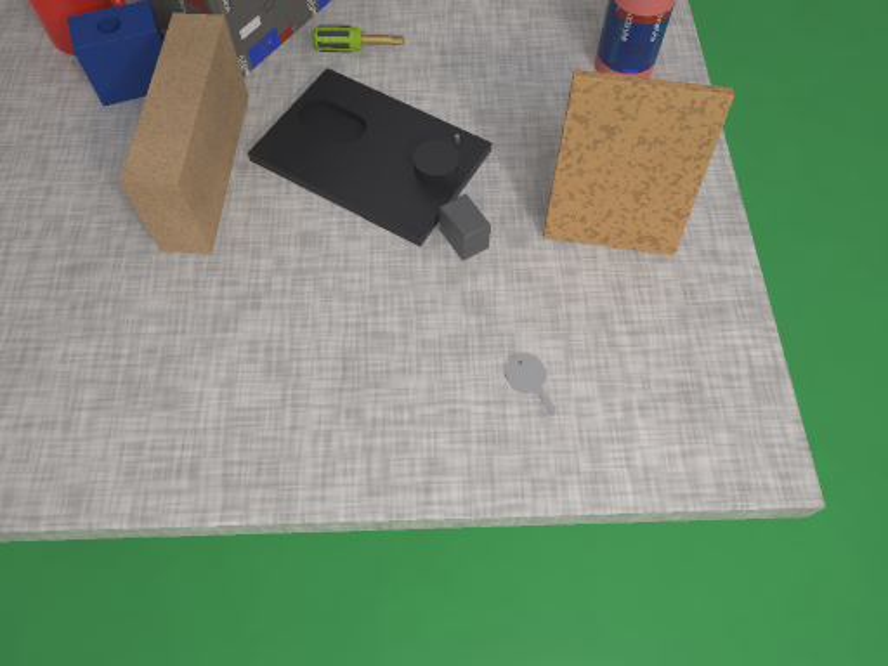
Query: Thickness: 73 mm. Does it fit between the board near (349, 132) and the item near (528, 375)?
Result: yes
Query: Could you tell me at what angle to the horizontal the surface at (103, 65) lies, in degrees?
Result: 90
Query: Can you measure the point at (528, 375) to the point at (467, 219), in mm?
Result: 125
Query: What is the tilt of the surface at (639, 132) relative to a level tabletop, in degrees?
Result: 76
